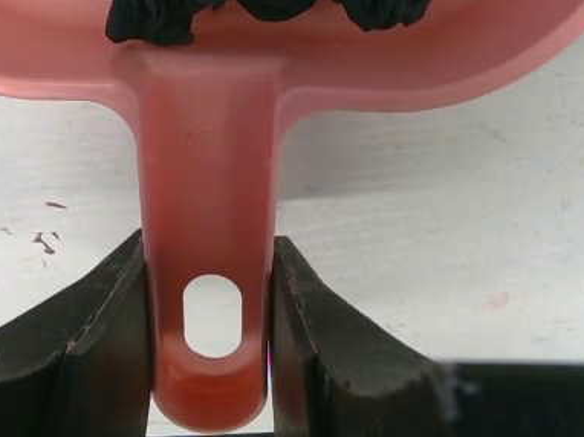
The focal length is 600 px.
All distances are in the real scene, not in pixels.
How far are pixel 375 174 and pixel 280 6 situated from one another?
5.9cm

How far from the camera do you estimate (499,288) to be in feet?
0.625

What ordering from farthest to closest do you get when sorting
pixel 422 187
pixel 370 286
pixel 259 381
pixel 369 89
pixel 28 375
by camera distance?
pixel 370 286 > pixel 422 187 > pixel 259 381 > pixel 369 89 > pixel 28 375

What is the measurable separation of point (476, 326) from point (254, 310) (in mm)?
100

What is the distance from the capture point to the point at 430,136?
154 mm

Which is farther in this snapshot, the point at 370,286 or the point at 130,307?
the point at 370,286

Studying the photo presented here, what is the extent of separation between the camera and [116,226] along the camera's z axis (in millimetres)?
170

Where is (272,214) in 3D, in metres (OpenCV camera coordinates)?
(-0.004, -0.001, 0.119)

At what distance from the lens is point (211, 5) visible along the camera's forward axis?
116mm

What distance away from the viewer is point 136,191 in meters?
0.162

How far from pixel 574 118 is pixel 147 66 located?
10.6 cm

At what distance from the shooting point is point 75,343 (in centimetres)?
8.0

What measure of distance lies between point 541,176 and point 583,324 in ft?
0.215

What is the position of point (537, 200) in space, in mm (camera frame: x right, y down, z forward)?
(66, -5, 169)

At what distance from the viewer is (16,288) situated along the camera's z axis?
0.607ft

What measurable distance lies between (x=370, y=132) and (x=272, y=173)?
4.7 cm

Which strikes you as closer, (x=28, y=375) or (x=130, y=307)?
(x=28, y=375)

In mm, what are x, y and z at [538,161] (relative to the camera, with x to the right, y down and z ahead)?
(63, -15, 160)

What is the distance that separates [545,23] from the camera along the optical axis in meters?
0.105

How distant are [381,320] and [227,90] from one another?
0.114 meters

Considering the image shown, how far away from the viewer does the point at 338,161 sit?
158mm

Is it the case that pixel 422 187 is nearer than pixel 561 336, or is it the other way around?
pixel 422 187

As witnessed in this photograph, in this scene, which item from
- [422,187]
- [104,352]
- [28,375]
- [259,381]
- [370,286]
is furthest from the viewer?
[370,286]
